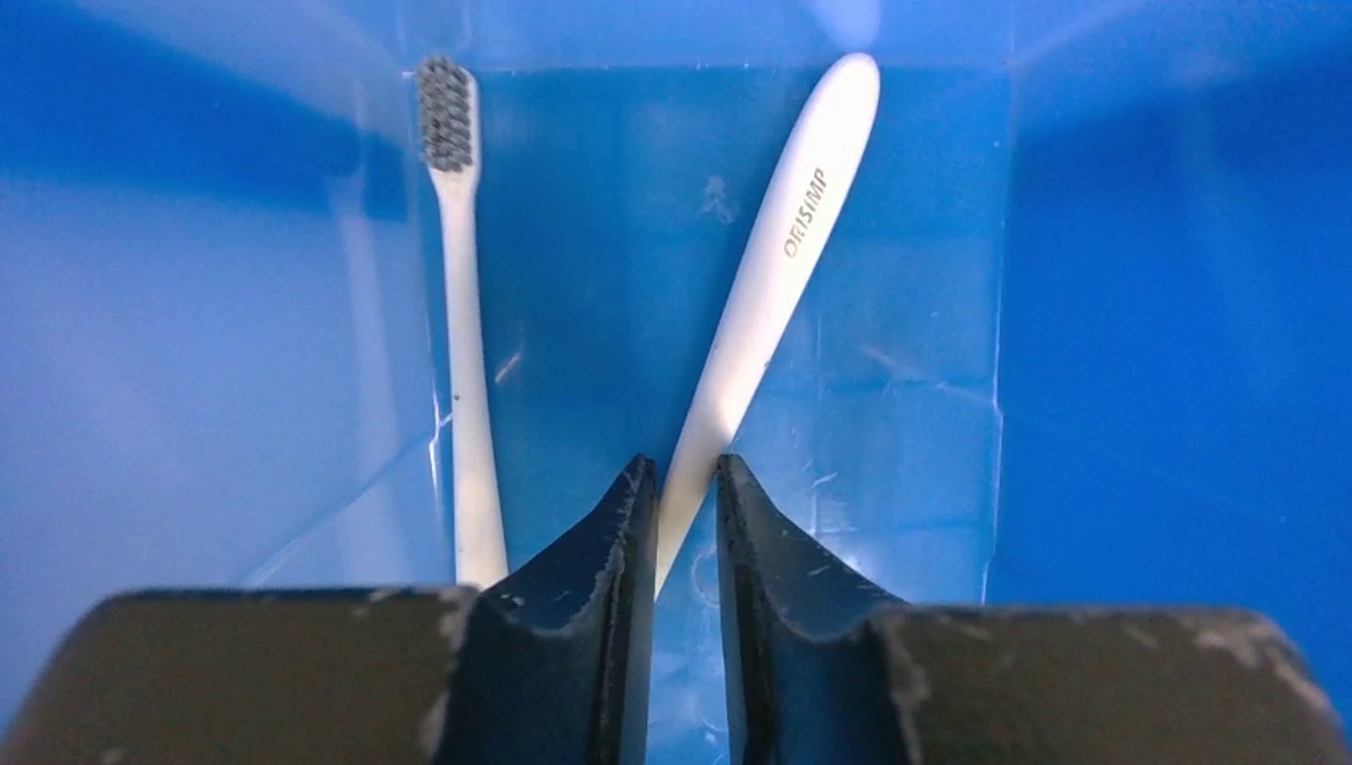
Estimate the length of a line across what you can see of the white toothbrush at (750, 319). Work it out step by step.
Real size ≈ 1.3 cm
Opposite edges: (724, 308), (782, 332)
Size in the image = √((782 - 724)² + (332 - 308)²) = 63 px
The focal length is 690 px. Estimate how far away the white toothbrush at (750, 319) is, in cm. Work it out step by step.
Distance from the camera = focal length × real size / size in the image = 690 × 1.3 / 63 = 14.2 cm
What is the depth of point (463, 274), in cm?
13.7
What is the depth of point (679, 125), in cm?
13.8
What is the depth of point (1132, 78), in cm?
11.7
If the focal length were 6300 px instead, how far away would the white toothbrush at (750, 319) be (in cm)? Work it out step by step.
Distance from the camera = focal length × real size / size in the image = 6300 × 1.3 / 63 = 130.0 cm
